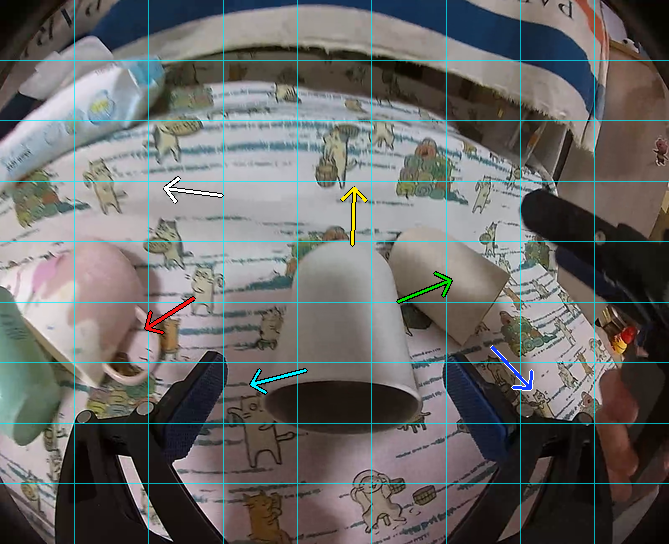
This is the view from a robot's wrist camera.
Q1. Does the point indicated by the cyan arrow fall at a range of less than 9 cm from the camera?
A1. No

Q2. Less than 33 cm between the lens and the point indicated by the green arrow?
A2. Yes

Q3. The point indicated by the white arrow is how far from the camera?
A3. About 16.1 cm.

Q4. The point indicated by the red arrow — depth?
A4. About 17.5 cm.

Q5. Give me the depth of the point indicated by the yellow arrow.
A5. I'd estimate 21.5 cm.

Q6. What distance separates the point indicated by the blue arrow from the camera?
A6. 18.2 cm.

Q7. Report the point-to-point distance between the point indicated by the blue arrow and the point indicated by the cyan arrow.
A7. approx 25.7 cm

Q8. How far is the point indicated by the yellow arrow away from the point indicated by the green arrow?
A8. Estimated: 11.4 cm.

